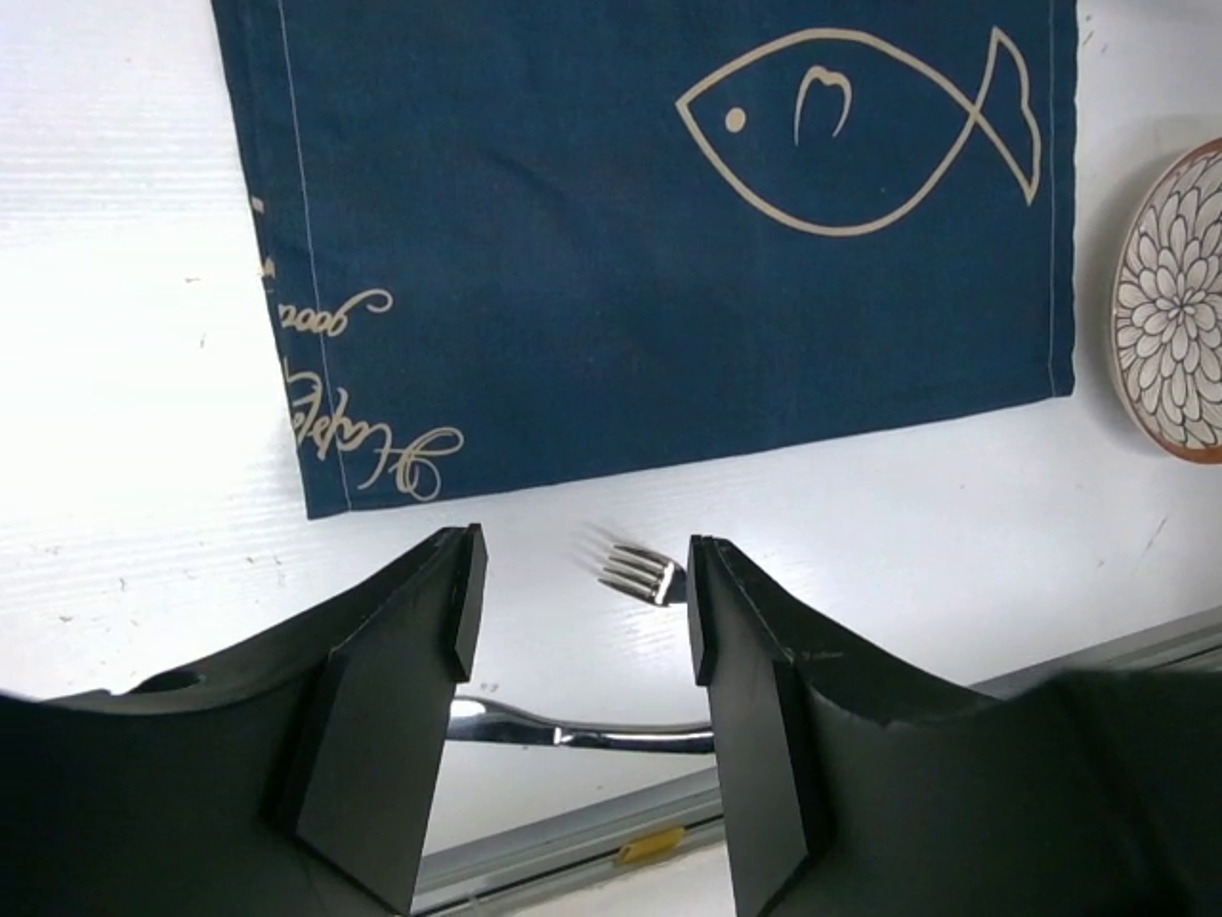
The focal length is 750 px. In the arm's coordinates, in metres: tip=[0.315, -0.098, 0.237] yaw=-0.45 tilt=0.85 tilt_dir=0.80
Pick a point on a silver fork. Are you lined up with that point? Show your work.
Silver fork: at (642, 574)
Going straight down, the gripper lands at: (444, 459)
Error right in the image ≈ 0.104 m
Error up in the image ≈ -0.064 m
Image right, in the arm's axes = (cos(yaw), sin(yaw)) = (cos(-0.45), sin(-0.45)) = (0.900, -0.435)
Image up, in the arm's axes = (-sin(yaw), cos(yaw)) = (0.435, 0.900)
Move = error right × image right + error up × image up = 0.104 × (0.900, -0.435) + (-0.064) × (0.435, 0.900) = (0.066, -0.103) m
New position = tip + move = (0.315, -0.098) + (0.066, -0.103) = (0.381, -0.201) m
Distance to move = √(0.066² + (-0.103)²) = 0.122 m
Lined up (within 0.02 m)? 0.122 ≥ 0.02, so no
